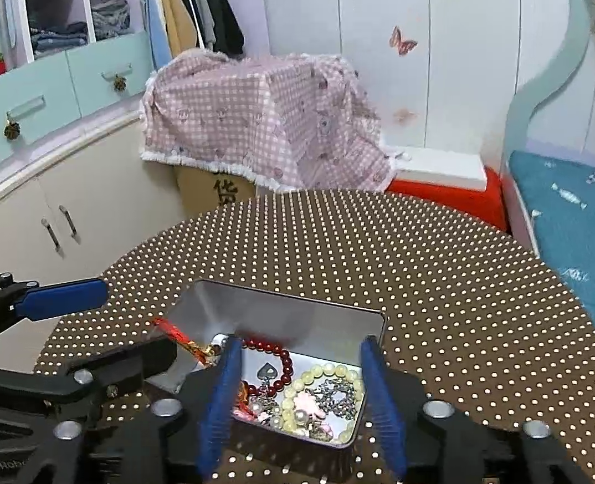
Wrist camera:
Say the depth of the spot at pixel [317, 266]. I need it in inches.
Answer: 14.1 inches.
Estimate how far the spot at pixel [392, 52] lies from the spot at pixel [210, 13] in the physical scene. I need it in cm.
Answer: 80.2 centimetres.
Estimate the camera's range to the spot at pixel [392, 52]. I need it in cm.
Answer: 128.8 centimetres.
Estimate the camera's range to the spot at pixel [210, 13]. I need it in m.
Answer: 1.198 metres.
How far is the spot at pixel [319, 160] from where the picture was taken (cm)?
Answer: 127.4 centimetres.
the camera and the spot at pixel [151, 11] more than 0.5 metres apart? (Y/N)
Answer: Y.
